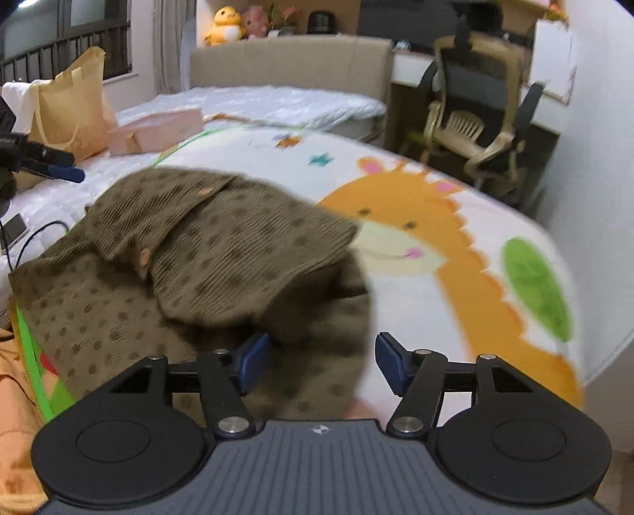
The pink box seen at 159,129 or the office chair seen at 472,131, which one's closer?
The pink box.

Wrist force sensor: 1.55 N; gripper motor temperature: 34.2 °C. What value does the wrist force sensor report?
The wrist force sensor reports 1.55 N.

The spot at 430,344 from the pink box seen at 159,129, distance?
About 0.682 m.

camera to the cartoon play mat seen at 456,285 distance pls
About 0.264 m.

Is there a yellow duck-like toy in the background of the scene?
Yes, there is.

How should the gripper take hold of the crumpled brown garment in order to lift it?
Pinch a raised fold firmly

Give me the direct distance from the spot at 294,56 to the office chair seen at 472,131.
About 1.064 m.

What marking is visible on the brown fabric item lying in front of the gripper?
It is marked with dark spots over a finely ribbed texture.

